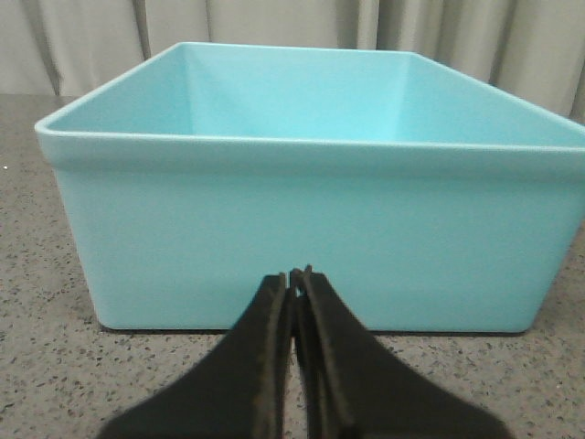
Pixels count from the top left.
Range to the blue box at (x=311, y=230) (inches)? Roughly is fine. ~8 inches
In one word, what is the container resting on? Countertop
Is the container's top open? Yes, it has no lid.
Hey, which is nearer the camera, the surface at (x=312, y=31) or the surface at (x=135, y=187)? the surface at (x=135, y=187)
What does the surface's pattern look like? It is greyish-brown with fine dark and light speckles.
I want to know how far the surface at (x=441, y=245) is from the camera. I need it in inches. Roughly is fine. ~8 inches
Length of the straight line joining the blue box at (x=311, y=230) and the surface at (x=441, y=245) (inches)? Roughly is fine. ~2 inches
